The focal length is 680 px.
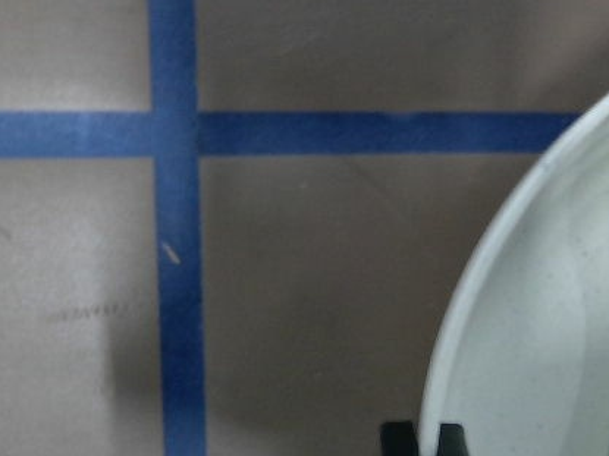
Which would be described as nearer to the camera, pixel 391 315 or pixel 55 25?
pixel 55 25

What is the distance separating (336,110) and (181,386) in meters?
0.075

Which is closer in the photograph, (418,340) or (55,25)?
(55,25)

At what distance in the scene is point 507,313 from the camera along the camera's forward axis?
15.7cm

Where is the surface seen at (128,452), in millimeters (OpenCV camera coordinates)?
(-41, 53, 163)

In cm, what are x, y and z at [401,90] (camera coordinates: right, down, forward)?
(2.3, -3.3, 16.4)

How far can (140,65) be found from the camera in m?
0.155

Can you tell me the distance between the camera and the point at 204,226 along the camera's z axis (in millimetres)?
161

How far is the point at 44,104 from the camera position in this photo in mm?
152

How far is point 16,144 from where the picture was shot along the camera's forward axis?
0.152 metres

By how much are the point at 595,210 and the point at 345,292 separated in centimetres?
6.3

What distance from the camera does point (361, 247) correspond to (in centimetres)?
16.7

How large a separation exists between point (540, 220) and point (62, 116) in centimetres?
11.0

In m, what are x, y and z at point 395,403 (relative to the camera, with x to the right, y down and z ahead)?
(0.023, 0.046, 0.173)

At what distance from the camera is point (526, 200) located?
156 mm

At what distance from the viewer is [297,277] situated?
16.5 cm

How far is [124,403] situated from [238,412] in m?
0.027

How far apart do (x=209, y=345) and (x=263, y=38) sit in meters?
0.073

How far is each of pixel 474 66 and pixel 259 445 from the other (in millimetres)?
107

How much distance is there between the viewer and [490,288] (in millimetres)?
156
